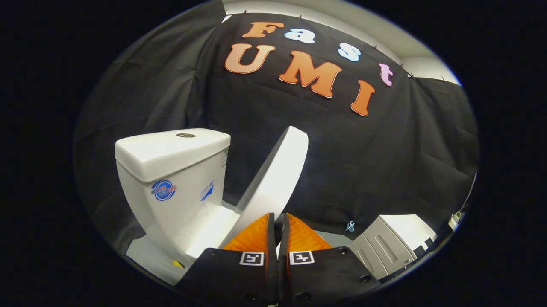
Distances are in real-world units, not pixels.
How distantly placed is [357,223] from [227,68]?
2098mm

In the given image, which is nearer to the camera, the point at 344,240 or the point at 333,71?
the point at 333,71

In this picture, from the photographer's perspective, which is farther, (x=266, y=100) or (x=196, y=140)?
(x=266, y=100)

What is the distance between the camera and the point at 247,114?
943mm

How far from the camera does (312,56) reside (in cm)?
77.6

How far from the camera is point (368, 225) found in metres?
1.198

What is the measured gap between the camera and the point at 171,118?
795mm

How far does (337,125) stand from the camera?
947mm

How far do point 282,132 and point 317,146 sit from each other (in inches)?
11.14

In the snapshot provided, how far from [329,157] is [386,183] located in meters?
0.746

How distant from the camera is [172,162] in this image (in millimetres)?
189

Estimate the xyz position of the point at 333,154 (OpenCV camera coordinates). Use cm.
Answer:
(43.1, -3.8, 101.3)

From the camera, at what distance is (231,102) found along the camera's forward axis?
916 mm

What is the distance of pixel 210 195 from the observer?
15.52 inches

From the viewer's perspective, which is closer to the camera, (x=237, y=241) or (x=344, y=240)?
(x=237, y=241)

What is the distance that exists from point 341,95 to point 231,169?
1.099 metres

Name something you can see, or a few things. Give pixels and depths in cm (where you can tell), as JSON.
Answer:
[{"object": "thin cable", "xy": [470, 190]}, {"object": "white lid", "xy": [278, 175]}, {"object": "grey-white cabinet", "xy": [393, 240]}, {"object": "small blue clip", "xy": [350, 227], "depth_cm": 119.5}, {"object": "flush button", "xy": [186, 135]}]

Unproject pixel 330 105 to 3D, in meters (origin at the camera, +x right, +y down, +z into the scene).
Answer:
(0.386, -0.449, 0.905)
